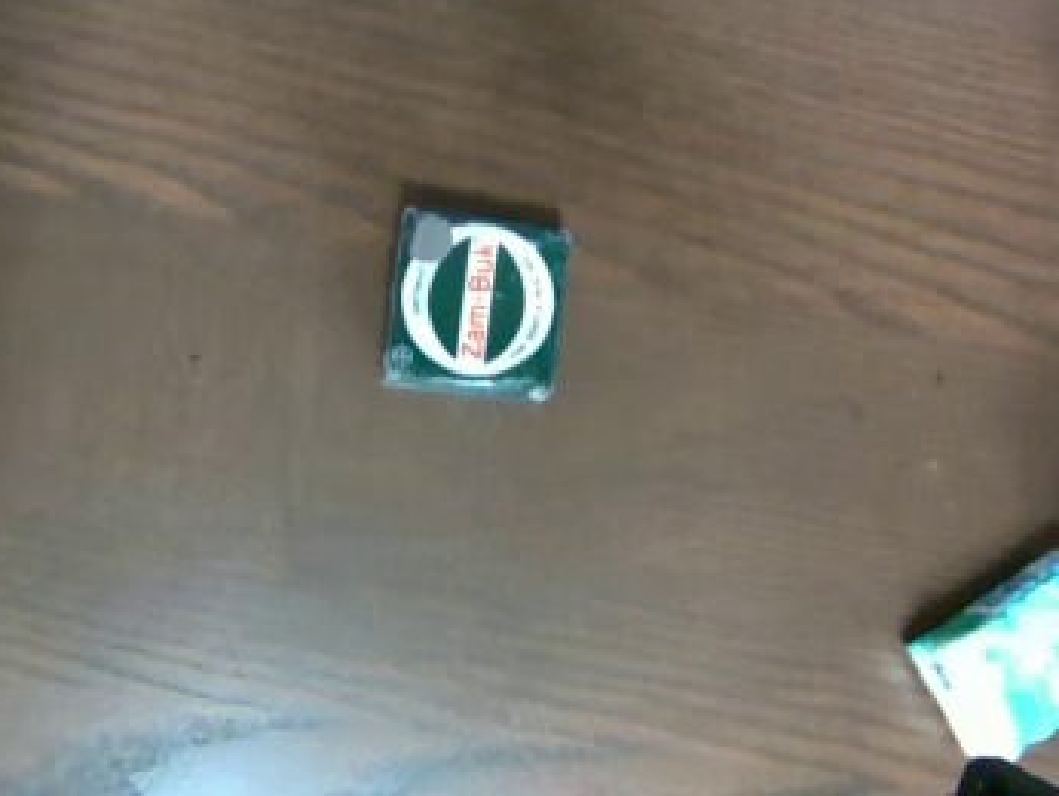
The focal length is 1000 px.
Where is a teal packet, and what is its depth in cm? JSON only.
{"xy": [1036, 659], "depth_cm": 36.5}
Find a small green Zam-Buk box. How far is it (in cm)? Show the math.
Position in the image: (485, 267)
Edges: (467, 392), (488, 219)
Size in pixels = √((488 − 467)² + (392 − 219)²) = 174 px
Real size ≈ 6.4 cm
Distance = focal length × real size ÷ size in pixels = 1000 × 6.4 ÷ 174 = 36.8 cm
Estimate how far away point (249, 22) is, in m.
0.386
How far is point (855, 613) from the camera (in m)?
0.392
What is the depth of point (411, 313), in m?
0.359
